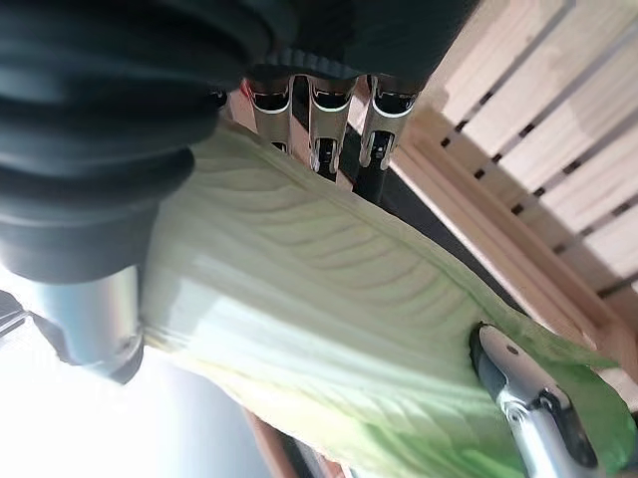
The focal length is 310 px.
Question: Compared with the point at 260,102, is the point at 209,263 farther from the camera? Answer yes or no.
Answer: No.

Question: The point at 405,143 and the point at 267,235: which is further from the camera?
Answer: point at 405,143

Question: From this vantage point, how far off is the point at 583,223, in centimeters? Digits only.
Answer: 43.2

